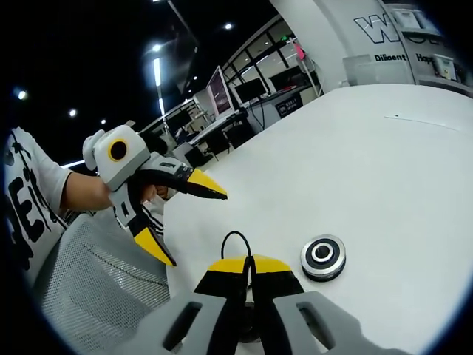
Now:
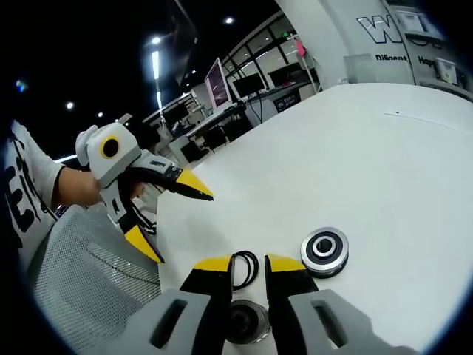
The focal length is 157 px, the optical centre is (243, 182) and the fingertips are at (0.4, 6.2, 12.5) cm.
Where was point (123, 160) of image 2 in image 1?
[131, 163]
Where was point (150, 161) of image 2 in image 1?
[160, 163]
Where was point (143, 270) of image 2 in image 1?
[152, 275]
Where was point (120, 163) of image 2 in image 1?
[128, 166]
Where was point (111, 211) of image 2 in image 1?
[120, 214]
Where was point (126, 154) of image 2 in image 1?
[134, 156]
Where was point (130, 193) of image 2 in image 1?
[140, 196]
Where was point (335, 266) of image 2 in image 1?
[333, 270]
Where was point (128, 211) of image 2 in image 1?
[138, 213]
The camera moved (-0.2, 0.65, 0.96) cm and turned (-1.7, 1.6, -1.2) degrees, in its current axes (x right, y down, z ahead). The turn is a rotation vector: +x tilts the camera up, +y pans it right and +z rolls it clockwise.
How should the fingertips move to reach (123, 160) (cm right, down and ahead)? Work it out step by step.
Match in image 1: (131, 163)
Lens distortion: too large to triangulate
Depth ~ 16.2 cm
Right of the camera ~ -16.0 cm
Down from the camera ~ -2.8 cm
From the fingertips = (right, down, depth) - fingertips = (-16.0, -2.8, 16.2) - (0.4, 6.2, 12.5) = (-16.4, -9.0, 3.7) cm
Between the fingers? no
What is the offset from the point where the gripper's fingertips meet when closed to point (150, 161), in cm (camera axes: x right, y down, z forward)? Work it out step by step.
Match in image 1: (160, 163)
Lens distortion: too large to triangulate
Depth ~ 18.8 cm
Right of the camera ~ -12.8 cm
Down from the camera ~ -2.8 cm
From the fingertips = (right, down, depth) - fingertips = (-12.8, -2.8, 18.8) - (0.4, 6.2, 12.5) = (-13.2, -9.0, 6.3) cm
Between the fingers? no
